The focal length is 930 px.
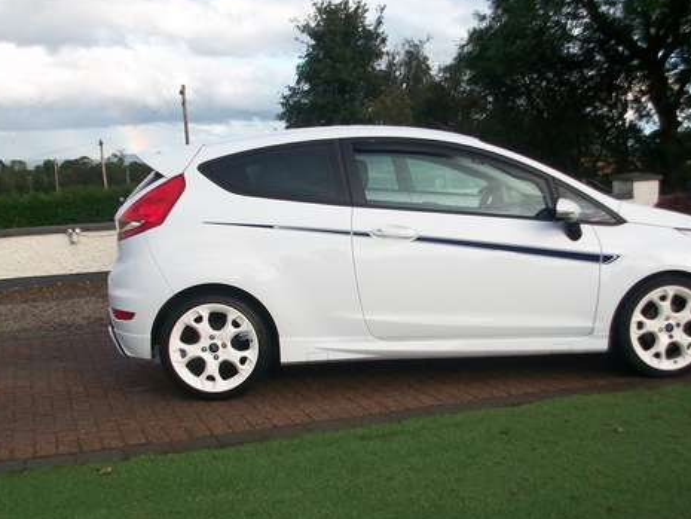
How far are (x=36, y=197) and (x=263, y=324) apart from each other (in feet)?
93.4

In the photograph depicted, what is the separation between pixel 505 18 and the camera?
33.1 m

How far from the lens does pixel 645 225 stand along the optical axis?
619cm

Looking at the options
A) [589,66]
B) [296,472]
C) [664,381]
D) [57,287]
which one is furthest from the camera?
[589,66]

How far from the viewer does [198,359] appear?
5.99m

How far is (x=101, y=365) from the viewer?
7584mm

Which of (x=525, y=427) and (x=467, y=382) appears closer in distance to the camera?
(x=525, y=427)

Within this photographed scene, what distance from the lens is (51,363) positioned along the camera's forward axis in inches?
306

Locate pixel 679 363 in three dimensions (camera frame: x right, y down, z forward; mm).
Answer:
(2228, 693, 6136)

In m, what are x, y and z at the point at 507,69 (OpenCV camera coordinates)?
(5.80, -6.81, 33.37)

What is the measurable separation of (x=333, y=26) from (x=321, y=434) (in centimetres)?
3869

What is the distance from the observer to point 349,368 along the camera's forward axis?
276 inches

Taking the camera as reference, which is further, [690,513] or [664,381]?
[664,381]

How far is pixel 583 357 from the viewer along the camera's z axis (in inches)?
277

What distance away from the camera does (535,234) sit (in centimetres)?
607

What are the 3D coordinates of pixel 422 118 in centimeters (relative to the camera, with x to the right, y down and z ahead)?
(337, -615, 4074)

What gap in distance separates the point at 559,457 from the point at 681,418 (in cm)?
101

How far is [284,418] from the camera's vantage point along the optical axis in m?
5.62

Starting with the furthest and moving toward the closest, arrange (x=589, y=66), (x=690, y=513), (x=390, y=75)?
(x=390, y=75)
(x=589, y=66)
(x=690, y=513)

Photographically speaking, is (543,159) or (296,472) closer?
(296,472)

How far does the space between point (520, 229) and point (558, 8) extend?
27.6 metres

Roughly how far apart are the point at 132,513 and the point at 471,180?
320cm

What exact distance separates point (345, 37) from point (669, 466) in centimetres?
4046
